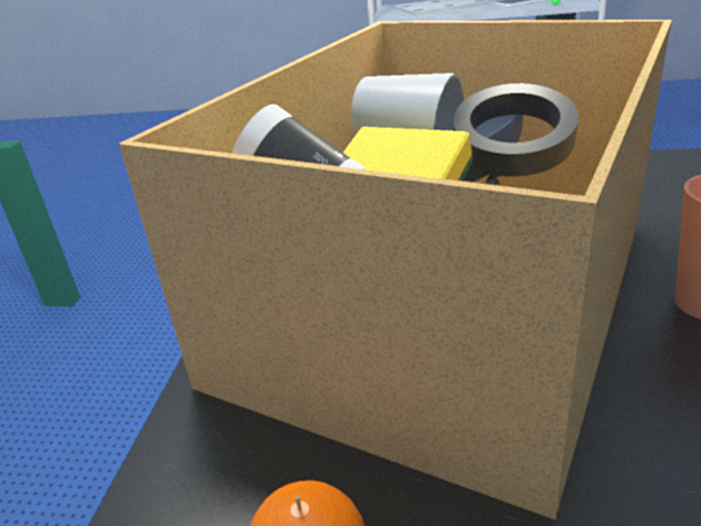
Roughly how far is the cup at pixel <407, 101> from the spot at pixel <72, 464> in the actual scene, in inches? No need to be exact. ~48 inches.
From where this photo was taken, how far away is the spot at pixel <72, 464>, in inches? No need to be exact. ~53 inches.
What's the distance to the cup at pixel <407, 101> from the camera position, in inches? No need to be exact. ~21 inches.
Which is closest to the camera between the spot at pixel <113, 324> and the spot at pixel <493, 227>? The spot at pixel <493, 227>.
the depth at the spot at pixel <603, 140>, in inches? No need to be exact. ~25 inches.
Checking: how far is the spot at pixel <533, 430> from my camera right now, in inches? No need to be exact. ~14 inches.
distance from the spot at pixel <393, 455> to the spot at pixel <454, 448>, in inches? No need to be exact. ~2 inches.
